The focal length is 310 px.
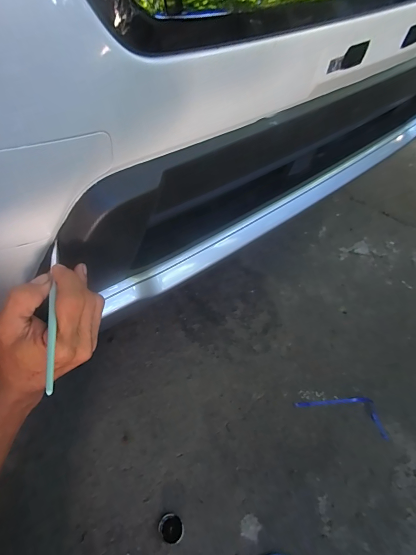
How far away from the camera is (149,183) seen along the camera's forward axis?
0.986ft

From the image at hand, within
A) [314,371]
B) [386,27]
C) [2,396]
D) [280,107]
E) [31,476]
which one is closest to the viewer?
[2,396]

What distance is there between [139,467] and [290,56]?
648 mm

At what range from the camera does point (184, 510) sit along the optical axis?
51.4cm

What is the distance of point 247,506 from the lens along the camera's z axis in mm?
533

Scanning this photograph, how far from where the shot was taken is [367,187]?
128.4 cm

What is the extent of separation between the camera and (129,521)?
49.3cm

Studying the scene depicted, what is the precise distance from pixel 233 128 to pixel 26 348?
0.299 metres

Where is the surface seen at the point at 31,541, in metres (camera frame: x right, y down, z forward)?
(-0.297, 0.442, 0.455)

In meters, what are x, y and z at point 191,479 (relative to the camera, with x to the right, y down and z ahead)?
(-0.034, 0.376, 0.551)

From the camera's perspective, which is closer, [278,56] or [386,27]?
[278,56]

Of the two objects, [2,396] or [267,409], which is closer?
[2,396]

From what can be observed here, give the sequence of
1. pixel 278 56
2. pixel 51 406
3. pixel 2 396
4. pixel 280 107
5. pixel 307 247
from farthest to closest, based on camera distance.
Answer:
pixel 307 247, pixel 51 406, pixel 280 107, pixel 278 56, pixel 2 396

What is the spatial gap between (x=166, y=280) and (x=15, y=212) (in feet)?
0.709

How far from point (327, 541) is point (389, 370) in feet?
1.266

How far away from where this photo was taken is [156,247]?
0.442 meters

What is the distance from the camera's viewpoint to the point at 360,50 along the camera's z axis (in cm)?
41.3

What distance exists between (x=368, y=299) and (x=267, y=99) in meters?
0.699

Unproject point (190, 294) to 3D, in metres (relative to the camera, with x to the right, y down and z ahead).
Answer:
(-0.058, 0.052, 0.858)

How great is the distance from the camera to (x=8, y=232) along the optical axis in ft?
0.856

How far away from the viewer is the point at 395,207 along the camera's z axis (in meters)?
1.205

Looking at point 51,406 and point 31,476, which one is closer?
point 31,476

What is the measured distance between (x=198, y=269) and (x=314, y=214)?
792 millimetres
